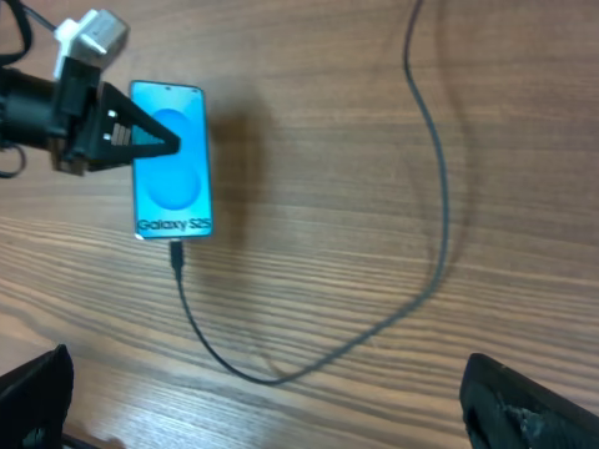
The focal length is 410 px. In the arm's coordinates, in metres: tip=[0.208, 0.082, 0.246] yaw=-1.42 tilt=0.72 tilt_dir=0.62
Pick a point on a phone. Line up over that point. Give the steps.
Phone: pixel (169, 176)
Spot straight below the gripper: (385, 324)
Offset right in the picture ≈ -0.172 m
Offset up in the picture ≈ 0.126 m
Picture right, in the arm's axes = (cos(yaw), sin(yaw)) = (cos(-1.42), sin(-1.42)) = (0.150, -0.989)
Picture up, in the arm's axes = (-sin(yaw), cos(yaw)) = (0.989, 0.150)
Move = offset right * picture right + offset up * picture up = -0.172 * (0.150, -0.989) + 0.126 * (0.989, 0.150) = (0.099, 0.189) m
Goal = tip + move = (0.208, 0.082) + (0.099, 0.189) = (0.307, 0.271) m
Distance to move = sqrt(0.099^2 + 0.189^2) = 0.213 m
Lined up before the move (within 0.02 m)? 0.213 >= 0.02, so no
